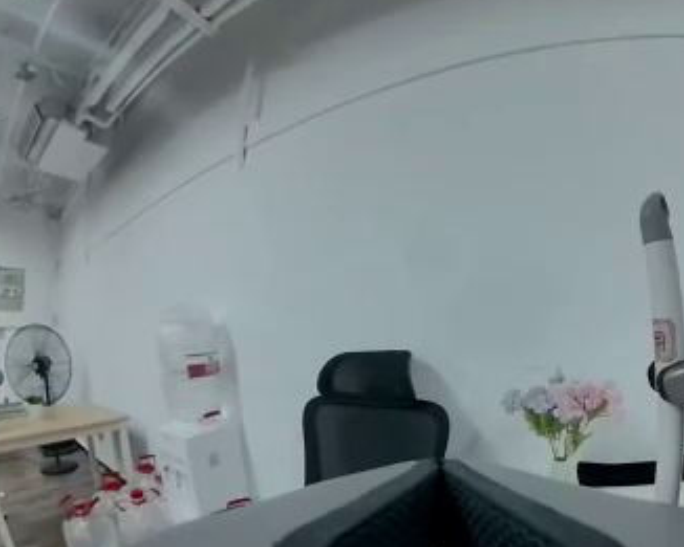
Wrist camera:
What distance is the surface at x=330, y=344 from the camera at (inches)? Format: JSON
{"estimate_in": 44.4}

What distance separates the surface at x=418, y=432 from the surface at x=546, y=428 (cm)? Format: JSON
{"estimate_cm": 36.6}

